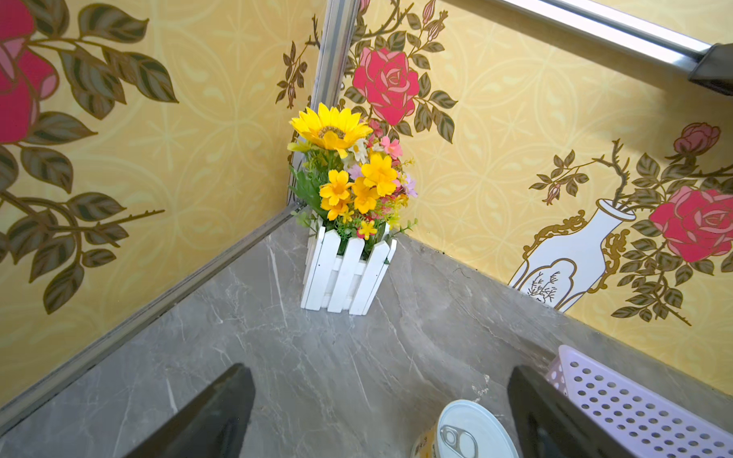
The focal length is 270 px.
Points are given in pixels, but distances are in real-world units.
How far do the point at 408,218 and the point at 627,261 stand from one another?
402 mm

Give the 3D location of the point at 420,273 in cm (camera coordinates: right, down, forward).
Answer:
(9.8, 7.4, 47.9)

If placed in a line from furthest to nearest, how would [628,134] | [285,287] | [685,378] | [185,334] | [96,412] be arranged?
[685,378] > [628,134] > [285,287] > [185,334] > [96,412]

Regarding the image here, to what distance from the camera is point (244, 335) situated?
1.002 ft

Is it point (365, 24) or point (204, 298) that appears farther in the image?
point (365, 24)

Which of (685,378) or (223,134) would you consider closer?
(223,134)

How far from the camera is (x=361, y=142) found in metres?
0.316

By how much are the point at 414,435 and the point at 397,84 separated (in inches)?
19.17

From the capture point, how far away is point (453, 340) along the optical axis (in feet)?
1.261

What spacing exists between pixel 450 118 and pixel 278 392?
45.8 centimetres

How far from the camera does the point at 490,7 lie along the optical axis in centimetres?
39.7

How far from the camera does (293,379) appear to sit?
0.284 metres

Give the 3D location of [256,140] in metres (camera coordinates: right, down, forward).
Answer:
(-0.163, -0.123, 0.408)

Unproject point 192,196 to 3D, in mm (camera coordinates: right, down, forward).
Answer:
(-213, -38, 340)

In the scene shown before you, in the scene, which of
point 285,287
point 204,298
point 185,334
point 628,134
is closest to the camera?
point 185,334

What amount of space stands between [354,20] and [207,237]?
40.9cm

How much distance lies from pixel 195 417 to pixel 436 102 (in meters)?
0.504

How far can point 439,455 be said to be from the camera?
0.212m

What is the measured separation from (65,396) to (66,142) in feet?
0.619

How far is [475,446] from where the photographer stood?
0.225 m

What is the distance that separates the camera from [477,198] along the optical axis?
514mm

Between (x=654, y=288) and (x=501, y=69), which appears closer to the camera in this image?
(x=501, y=69)

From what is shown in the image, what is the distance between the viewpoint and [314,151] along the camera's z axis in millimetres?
302
